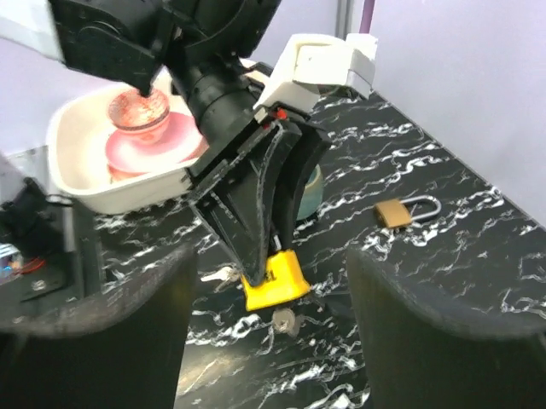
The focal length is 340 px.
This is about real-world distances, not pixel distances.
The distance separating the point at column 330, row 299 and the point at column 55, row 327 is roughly 46.6 centimeters.
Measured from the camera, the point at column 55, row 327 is 6.3 centimeters away.
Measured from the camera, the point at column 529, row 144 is 53.7 centimeters away.
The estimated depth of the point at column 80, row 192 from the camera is 54.2 centimeters.
